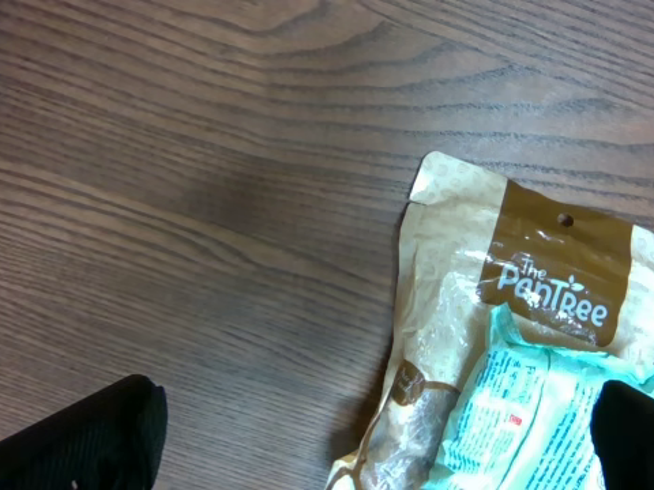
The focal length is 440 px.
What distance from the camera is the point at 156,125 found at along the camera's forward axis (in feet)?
0.763

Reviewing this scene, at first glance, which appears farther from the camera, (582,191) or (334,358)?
(334,358)

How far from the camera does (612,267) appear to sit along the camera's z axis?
199 mm

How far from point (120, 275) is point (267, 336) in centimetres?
8.6

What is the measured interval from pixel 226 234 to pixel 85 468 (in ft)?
0.550

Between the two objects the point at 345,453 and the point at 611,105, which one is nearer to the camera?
the point at 611,105

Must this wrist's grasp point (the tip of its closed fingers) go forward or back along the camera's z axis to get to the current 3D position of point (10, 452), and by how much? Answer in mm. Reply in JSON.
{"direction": "back", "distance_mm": 28}

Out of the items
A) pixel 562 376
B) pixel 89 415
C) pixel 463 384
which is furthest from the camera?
pixel 463 384

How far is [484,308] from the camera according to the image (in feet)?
0.659

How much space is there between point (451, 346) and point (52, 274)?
0.217 m

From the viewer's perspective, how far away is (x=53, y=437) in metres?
0.071

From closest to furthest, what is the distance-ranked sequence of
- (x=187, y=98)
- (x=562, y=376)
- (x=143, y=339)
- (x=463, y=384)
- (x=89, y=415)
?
(x=89, y=415) < (x=562, y=376) < (x=463, y=384) < (x=187, y=98) < (x=143, y=339)

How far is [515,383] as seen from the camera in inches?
7.16

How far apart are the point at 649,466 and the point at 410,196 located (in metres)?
0.163

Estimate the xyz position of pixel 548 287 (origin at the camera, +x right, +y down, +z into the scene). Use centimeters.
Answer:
(10.4, 2.0, 19.7)

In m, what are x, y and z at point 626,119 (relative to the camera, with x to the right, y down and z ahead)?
(0.148, -0.063, 0.204)

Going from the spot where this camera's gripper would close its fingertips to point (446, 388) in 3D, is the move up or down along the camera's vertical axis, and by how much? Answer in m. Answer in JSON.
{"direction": "down", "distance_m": 0.035}

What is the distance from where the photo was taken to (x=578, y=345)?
0.637 ft

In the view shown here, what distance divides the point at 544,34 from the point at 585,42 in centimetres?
2.0

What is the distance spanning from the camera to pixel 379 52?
213 millimetres

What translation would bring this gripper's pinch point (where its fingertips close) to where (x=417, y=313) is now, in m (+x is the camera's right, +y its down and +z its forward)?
(0.035, -0.001, 0.115)

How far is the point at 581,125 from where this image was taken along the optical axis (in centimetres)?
20.7

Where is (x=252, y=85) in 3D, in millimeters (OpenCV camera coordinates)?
(-36, -79, 223)

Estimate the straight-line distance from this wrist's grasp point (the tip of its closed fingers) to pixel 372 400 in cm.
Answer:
16.5

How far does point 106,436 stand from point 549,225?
0.197 metres

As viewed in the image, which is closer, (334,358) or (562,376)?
(562,376)

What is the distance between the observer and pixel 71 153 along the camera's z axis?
24.1 cm
